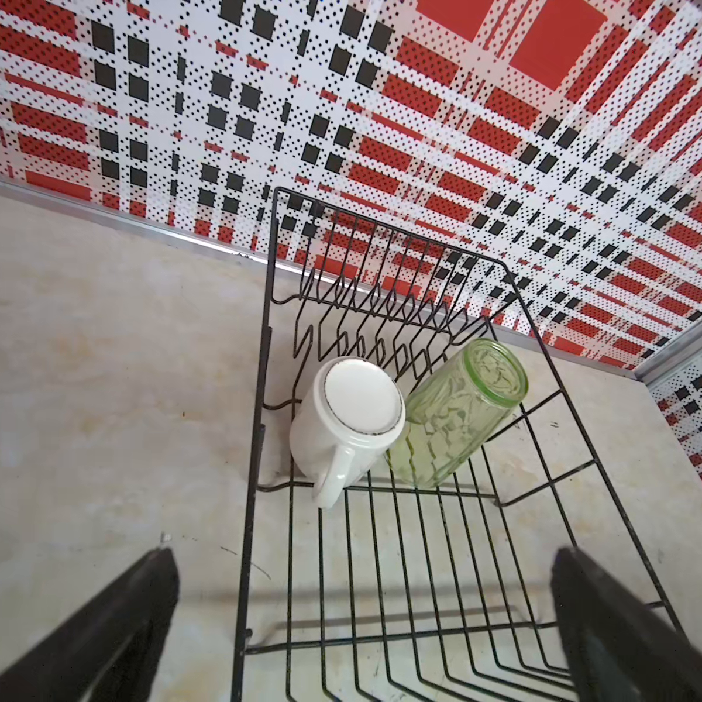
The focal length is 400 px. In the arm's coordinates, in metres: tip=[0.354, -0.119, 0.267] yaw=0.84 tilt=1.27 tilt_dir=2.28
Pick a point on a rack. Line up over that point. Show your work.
Rack: pixel (411, 608)
Going straight down, the gripper lands at: (240, 670)
Error right in the picture ≈ 0.156 m
Error up in the picture ≈ 0.060 m
Picture right, in the arm's axes = (cos(yaw), sin(yaw)) = (cos(0.84), sin(0.84)) = (0.667, 0.745)
Picture up, in the arm's axes = (-sin(yaw), cos(yaw)) = (-0.745, 0.667)
Move = error right × picture right + error up × picture up = 0.156 × (0.667, 0.745) + 0.060 × (-0.745, 0.667) = (0.059, 0.156) m
Goal = tip + move = (0.354, -0.119) + (0.059, 0.156) = (0.413, 0.037) m
Length of the move = √(0.059² + 0.156²) = 0.167 m
Already lined up (within 0.02 m)? 0.167 ≥ 0.02, so no
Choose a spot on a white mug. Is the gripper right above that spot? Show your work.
White mug: pixel (349, 420)
Going straight down, the gripper lands at: (240, 670)
Error right in the picture ≈ 0.052 m
Error up in the picture ≈ 0.147 m
Picture right, in the arm's axes = (cos(yaw), sin(yaw)) = (cos(0.84), sin(0.84)) = (0.667, 0.745)
Picture up, in the arm's axes = (-sin(yaw), cos(yaw)) = (-0.745, 0.667)
Move = error right × picture right + error up × picture up = 0.052 × (0.667, 0.745) + 0.147 × (-0.745, 0.667) = (-0.075, 0.137) m
Goal = tip + move = (0.354, -0.119) + (-0.075, 0.137) = (0.279, 0.018) m
Length of the move = √((-0.075)² + 0.137²) = 0.156 m
Lined up (within 0.02 m)? 0.156 ≥ 0.02, so no
